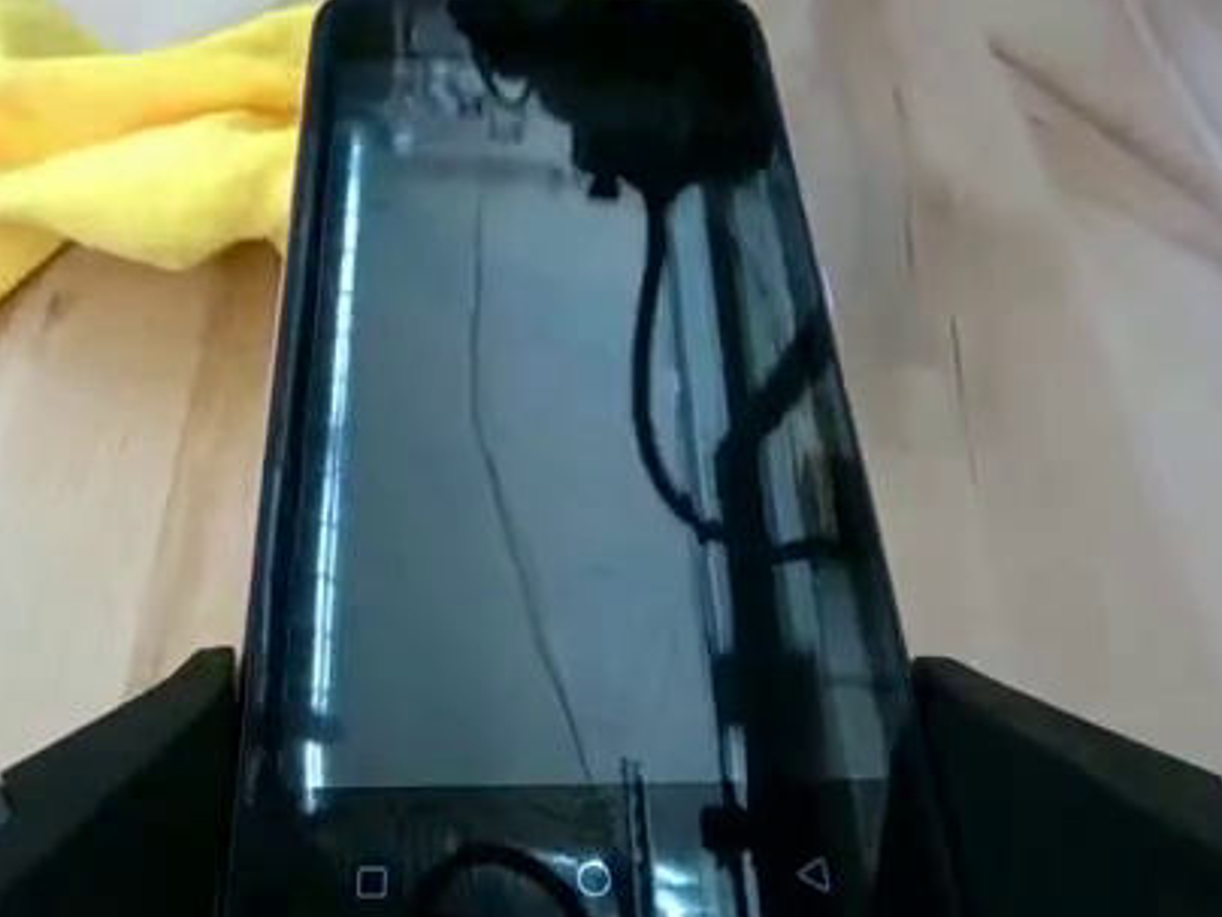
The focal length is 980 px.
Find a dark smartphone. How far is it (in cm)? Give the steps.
Pixel: (558, 491)
Opposite edges: (262, 503), (870, 493)
Span in pixels = √((870 - 262)² + (503 - 493)²) = 608 px
Actual span ≈ 6.8 cm
Depth = focal length · actual span / span in pixels = 980 · 6.8 / 608 = 11.0 cm
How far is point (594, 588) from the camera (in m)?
0.104
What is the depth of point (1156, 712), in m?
0.186
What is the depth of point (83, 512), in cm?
22.8
